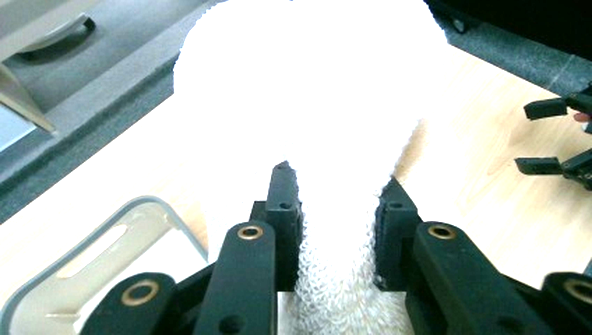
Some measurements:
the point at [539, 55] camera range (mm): 1273
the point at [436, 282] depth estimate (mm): 60
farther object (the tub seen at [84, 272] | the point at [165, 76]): point at [165, 76]
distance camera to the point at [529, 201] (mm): 376
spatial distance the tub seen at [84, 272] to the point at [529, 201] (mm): 541
